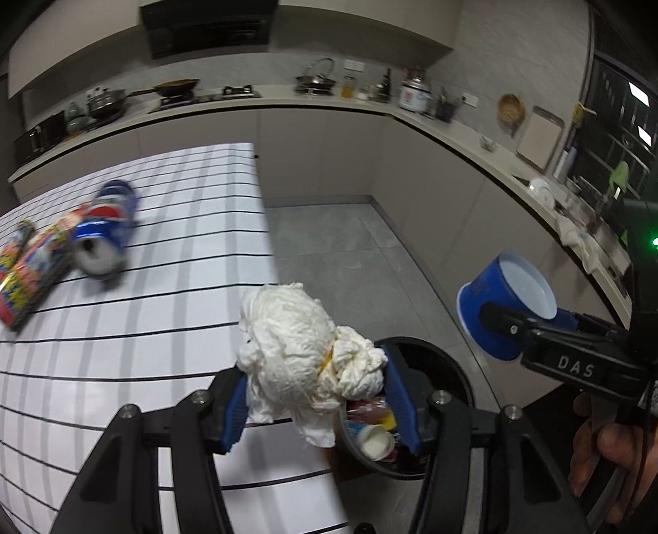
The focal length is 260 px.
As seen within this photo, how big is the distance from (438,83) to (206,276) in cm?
237.6

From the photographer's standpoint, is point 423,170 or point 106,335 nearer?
point 106,335

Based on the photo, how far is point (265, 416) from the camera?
93mm

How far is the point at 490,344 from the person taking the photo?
160 mm

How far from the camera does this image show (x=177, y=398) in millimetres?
132

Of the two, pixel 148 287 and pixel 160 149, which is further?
pixel 160 149

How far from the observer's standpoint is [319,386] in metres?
0.090

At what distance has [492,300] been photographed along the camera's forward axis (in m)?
0.155

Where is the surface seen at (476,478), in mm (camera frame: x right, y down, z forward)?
(664, 906, 705)

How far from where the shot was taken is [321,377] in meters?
0.091

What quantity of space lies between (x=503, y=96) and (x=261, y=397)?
1953 mm

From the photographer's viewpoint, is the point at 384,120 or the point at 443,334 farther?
the point at 384,120

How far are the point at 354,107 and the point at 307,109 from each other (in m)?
0.319

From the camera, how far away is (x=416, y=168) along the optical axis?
140.6 centimetres

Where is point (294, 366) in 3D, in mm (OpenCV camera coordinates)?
(-12, 35, 86)

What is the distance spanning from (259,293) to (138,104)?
229.7 cm

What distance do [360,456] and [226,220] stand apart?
0.347 meters

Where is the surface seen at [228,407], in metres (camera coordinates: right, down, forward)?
(-0.032, 0.044, 0.069)

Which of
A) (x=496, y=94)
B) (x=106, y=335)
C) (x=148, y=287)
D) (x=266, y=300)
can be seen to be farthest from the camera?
(x=496, y=94)

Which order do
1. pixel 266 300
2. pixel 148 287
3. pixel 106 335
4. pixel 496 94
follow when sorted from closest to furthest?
pixel 266 300
pixel 106 335
pixel 148 287
pixel 496 94

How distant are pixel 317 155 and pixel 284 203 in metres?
0.432

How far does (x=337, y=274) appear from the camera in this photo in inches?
57.72

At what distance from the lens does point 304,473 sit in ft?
0.379
